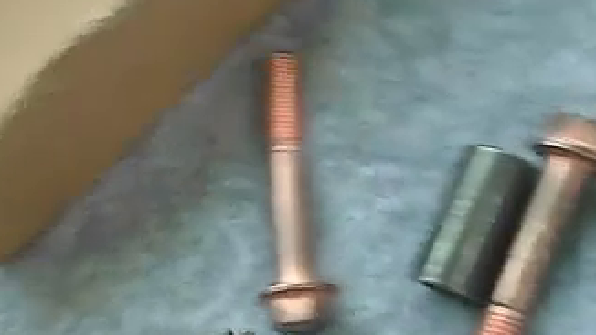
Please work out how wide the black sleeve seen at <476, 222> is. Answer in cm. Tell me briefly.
Probably around 1.7 cm.
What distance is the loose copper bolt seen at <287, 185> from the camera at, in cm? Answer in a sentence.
The loose copper bolt seen at <287, 185> sits about 20.4 cm away.
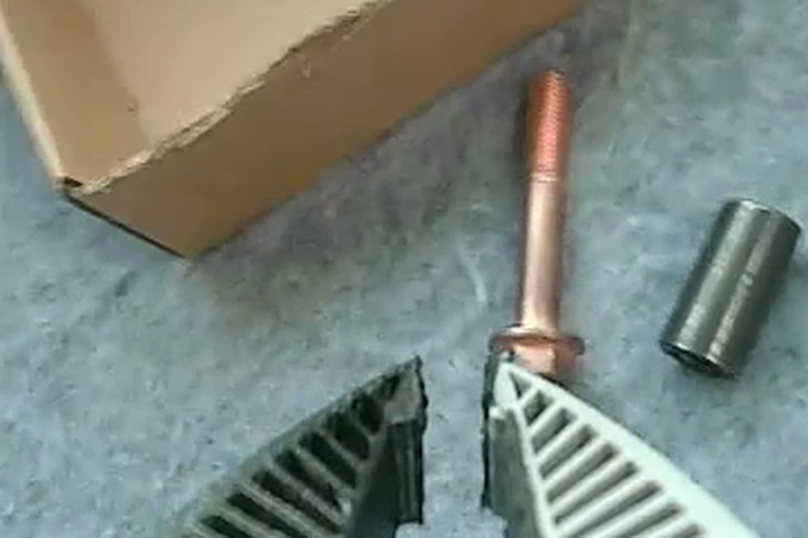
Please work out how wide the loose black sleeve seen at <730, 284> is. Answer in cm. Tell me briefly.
Probably around 1.6 cm.
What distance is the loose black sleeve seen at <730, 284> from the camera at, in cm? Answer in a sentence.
The loose black sleeve seen at <730, 284> sits about 19.8 cm away.
